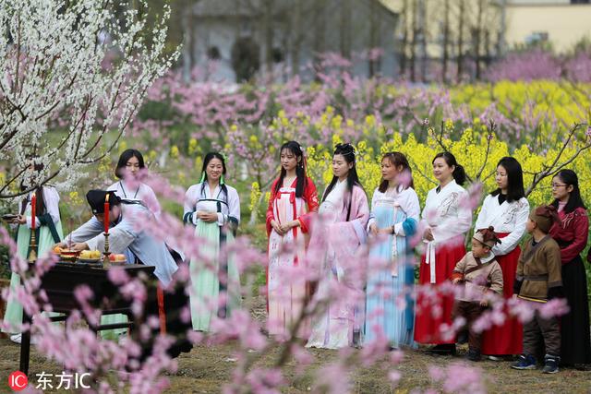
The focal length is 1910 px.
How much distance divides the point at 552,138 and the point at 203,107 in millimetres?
16844

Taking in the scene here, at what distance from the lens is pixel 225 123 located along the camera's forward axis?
121 ft

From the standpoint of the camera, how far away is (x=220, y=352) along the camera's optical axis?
1544 centimetres

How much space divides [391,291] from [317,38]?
6253 centimetres

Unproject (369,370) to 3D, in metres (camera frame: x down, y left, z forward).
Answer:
(1.23, -0.53, 13.59)

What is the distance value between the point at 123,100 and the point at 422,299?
11.1 feet

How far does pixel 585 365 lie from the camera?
1436 cm

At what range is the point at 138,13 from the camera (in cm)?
1357

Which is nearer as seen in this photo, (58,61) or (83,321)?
(58,61)

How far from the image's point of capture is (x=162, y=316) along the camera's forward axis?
13533 millimetres

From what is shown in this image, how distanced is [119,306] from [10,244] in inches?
131

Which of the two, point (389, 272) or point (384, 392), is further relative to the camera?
point (389, 272)

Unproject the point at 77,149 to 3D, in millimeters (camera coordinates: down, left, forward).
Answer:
(-307, 1425, 12463)

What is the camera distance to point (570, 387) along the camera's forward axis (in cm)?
1295

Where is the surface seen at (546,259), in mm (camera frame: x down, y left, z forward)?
(453, -1807, 13771)

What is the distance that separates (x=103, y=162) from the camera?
24.5 m

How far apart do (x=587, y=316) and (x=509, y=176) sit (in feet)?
4.26

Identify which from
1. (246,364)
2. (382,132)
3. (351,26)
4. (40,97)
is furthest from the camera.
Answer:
(351,26)

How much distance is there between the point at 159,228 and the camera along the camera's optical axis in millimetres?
7707

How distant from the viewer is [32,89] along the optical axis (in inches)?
478

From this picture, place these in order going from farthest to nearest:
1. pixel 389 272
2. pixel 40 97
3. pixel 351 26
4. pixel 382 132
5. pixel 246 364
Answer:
pixel 351 26 > pixel 382 132 > pixel 389 272 > pixel 40 97 > pixel 246 364

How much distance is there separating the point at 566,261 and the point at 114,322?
3593mm

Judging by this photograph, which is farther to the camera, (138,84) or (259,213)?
(259,213)
